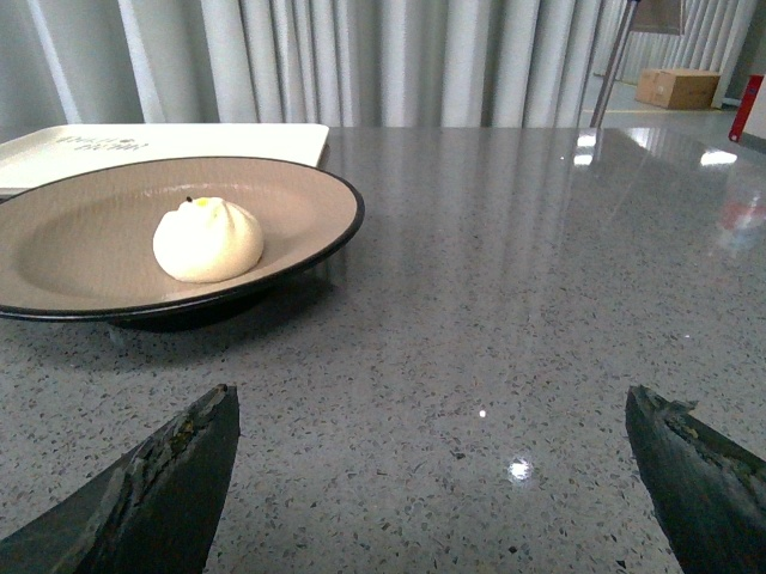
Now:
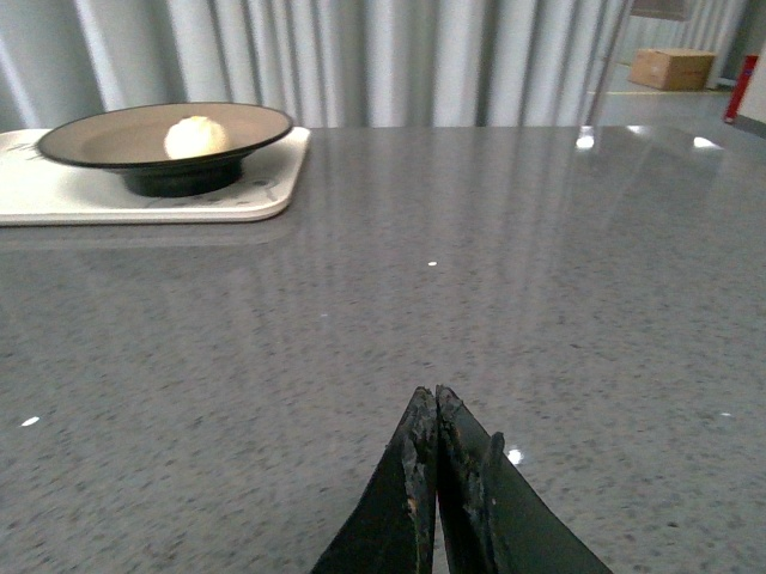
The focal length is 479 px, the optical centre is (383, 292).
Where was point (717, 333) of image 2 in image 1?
[686, 282]
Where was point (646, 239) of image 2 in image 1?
[632, 216]
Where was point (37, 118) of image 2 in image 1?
[79, 114]
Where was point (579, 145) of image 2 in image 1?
[580, 145]
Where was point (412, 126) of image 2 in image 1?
[422, 126]
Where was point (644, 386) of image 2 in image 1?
[618, 317]
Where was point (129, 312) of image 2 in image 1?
hidden
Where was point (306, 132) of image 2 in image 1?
[325, 128]
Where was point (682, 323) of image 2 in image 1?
[656, 275]
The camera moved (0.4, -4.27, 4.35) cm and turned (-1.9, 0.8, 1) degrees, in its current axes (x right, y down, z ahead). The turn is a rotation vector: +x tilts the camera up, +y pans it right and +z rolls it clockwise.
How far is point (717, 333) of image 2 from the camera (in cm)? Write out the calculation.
Match in image 1: (686, 282)
Lens distortion: small
With the camera's turn undone = (686, 282) rotated by (1.9, -0.8, -1) degrees = (677, 261)
Disparity in y = 261 − 333 = -72 px
Pixels from centre = 261 − 292 = -31 px
Depth = (focal length × move down − pixels from centre × move ahead) / disparity = (479 × (-4.27) − (-31) × 4.35) / (-72) = (-2045.33 − (-134.85)) / (-72) = -1910.48 / (-72) = 26.5 cm
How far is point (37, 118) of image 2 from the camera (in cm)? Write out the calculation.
Match in image 1: (79, 114)
Lens distortion: small
With the camera's turn undone = (79, 114) rotated by (1.9, -0.8, -1) degrees = (62, 100)
Disparity in x = 62 − 37 = 25 px
Pixels from centre = 62 − 383 = -321 px
Depth = (focal length × move right − pixels from centre × move ahead) / disparity = (479 × 0.4 − (-321) × 4.35) / 25 = (191.6 − (-1396.35)) / 25 = 1587.95 / 25 = 63.5 cm
